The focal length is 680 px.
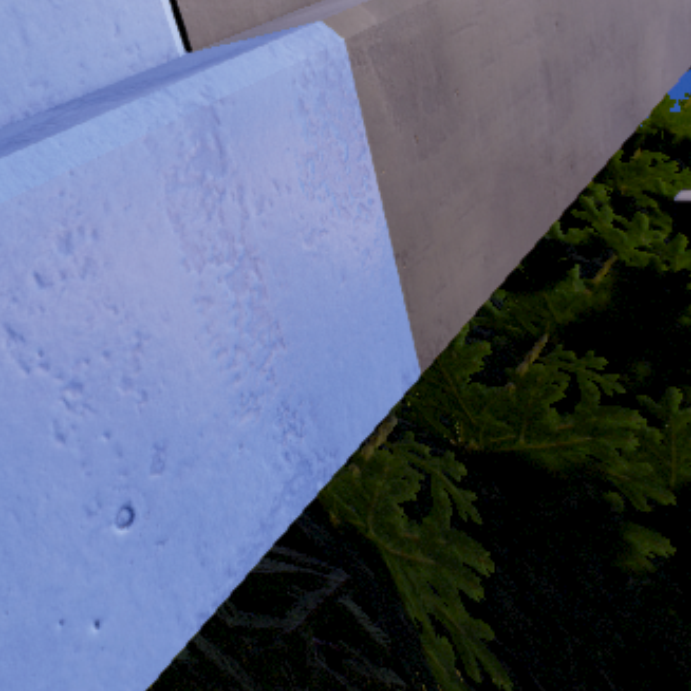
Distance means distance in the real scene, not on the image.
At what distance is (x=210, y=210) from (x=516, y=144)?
1.33m

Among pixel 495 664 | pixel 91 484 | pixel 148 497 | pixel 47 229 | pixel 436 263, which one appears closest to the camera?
pixel 47 229

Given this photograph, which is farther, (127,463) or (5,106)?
(5,106)

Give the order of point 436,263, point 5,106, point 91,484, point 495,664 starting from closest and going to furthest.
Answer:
point 91,484 → point 5,106 → point 436,263 → point 495,664

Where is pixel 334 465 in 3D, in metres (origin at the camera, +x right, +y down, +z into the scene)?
(-0.04, 0.28, 1.64)

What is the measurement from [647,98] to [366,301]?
2323 millimetres

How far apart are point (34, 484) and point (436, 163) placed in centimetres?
130

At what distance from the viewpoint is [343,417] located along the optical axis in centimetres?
164

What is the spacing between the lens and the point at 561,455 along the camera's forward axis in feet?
12.7

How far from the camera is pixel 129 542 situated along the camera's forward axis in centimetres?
117

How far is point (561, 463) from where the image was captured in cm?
390

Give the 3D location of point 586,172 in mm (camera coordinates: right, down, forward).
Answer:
(915, -685, 2739)

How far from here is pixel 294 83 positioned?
1.35 m

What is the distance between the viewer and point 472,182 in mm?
2008

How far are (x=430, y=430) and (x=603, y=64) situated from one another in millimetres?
2248

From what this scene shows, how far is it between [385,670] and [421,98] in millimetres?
4096

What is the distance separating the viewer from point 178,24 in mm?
1687

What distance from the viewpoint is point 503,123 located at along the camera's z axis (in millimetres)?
2122

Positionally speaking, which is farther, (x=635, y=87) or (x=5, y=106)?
(x=635, y=87)

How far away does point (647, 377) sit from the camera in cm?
503

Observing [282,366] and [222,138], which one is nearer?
[222,138]

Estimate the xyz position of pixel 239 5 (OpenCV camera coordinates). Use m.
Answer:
(-0.31, -0.97, 1.84)

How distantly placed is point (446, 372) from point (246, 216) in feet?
9.05
